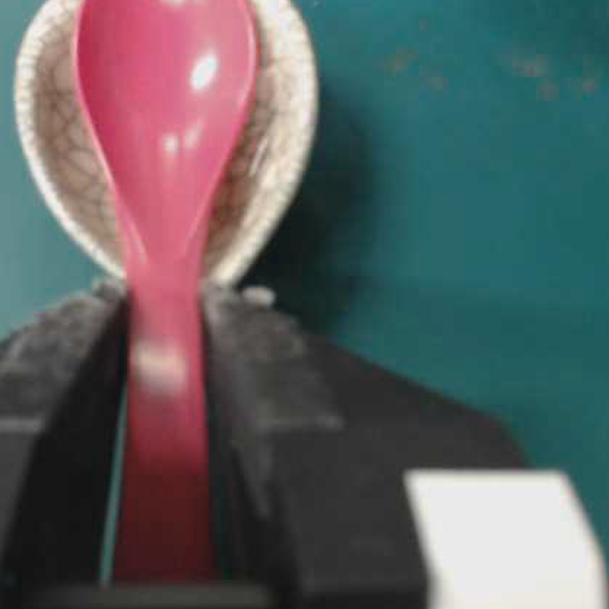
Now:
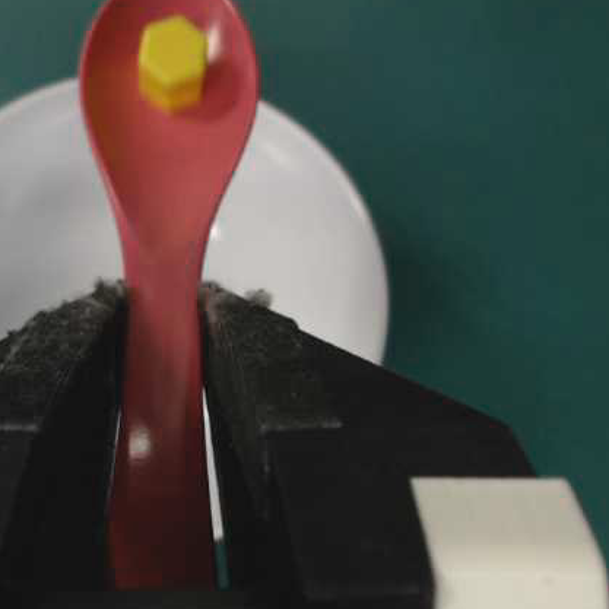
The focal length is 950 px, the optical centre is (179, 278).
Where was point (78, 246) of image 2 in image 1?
out of view
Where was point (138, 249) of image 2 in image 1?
moved
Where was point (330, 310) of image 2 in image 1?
out of view
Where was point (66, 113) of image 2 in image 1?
out of view
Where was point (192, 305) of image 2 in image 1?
moved
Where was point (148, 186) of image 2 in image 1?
moved
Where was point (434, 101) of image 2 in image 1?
out of view
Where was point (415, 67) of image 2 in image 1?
out of view
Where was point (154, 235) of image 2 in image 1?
moved
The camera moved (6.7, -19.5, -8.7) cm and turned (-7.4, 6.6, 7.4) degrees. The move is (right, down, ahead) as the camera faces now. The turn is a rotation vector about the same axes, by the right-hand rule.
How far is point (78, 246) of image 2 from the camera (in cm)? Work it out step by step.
Same point in image 1: out of view, so can't triangulate
Depth by eye ≈ 34.0 cm
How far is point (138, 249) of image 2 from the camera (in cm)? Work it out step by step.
Same point in image 1: it moved, so can't triangulate
Depth by eye ≈ 16.6 cm
